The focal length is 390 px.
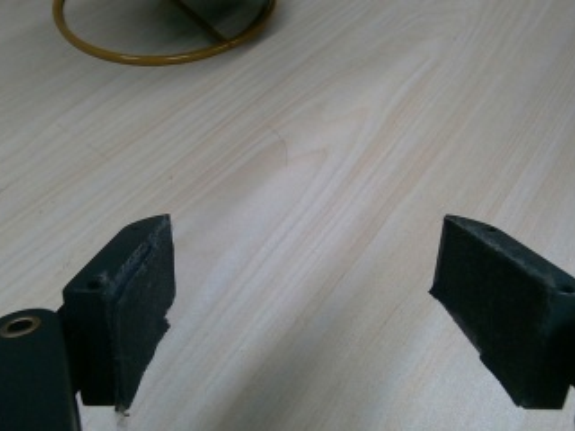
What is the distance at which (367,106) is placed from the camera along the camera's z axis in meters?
0.23

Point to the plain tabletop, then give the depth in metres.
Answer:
(322, 180), 0.203 metres

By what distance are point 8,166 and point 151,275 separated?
0.555 feet

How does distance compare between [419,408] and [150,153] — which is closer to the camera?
[419,408]

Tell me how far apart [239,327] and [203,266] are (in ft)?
0.11

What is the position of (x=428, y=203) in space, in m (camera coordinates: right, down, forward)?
(0.071, -0.006, 0.198)

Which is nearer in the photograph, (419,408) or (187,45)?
(419,408)

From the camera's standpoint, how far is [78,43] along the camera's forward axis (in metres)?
0.25

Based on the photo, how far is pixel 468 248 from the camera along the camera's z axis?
9.2cm

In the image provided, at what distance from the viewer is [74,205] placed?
7.41 inches

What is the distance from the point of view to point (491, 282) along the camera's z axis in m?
0.09

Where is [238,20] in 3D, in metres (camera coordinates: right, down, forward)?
(-0.036, -0.140, 0.278)

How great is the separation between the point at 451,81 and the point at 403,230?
0.12 m

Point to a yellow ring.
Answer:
(160, 42)

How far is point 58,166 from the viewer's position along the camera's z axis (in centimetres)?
20.1

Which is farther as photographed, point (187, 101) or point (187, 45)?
point (187, 45)

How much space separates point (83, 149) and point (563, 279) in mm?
215

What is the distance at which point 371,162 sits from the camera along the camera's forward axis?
0.694 feet

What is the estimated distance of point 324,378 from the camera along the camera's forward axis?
0.15 meters
